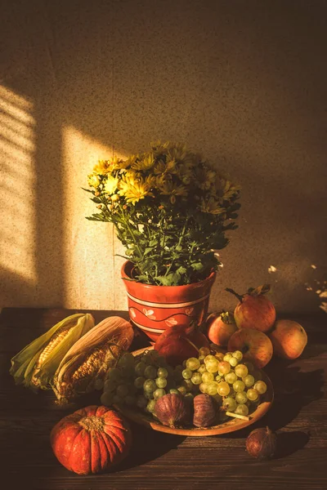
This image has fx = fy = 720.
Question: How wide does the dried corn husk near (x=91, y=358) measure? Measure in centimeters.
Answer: roughly 7.0 centimeters

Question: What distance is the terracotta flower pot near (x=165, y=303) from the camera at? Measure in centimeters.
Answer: That's 128.8 centimeters.

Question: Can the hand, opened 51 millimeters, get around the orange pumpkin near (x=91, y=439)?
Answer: No

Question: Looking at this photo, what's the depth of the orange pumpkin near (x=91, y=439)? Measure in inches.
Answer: Maybe 41.5 inches.

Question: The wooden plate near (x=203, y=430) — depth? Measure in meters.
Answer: The wooden plate near (x=203, y=430) sits about 1.096 meters away.

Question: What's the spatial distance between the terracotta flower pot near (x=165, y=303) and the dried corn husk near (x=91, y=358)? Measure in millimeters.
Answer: Looks like 164 millimeters.

